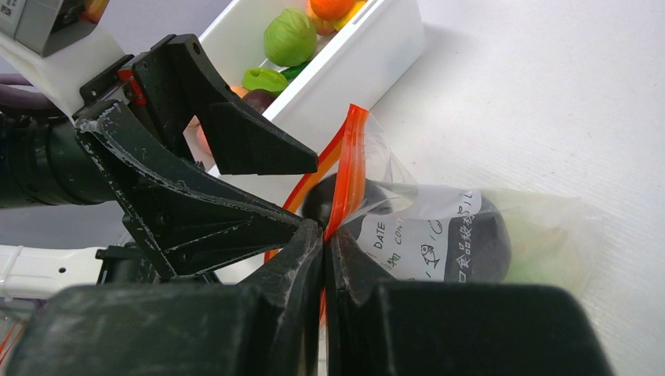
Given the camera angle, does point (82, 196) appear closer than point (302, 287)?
No

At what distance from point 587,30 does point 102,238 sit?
0.927m

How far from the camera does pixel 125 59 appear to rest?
0.606 ft

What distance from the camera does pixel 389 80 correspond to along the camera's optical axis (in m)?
0.478

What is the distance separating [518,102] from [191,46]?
0.356m

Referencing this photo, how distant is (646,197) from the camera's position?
0.965ft

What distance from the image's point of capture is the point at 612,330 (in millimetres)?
269

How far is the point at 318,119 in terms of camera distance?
1.419ft

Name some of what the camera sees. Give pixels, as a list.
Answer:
- zipper [347,168]

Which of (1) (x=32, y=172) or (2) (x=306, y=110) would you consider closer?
(1) (x=32, y=172)

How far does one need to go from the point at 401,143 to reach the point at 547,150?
16.6 cm

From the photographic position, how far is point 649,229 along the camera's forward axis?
0.933 feet

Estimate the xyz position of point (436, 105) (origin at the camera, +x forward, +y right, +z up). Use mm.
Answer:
(447, 141, 108)

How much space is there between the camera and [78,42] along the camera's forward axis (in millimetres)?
158

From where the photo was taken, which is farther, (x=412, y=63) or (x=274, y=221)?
(x=412, y=63)

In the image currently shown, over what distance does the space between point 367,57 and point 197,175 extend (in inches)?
12.53

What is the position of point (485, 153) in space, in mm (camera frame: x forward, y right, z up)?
(385, 178, 37)

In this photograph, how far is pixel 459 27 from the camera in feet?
1.584
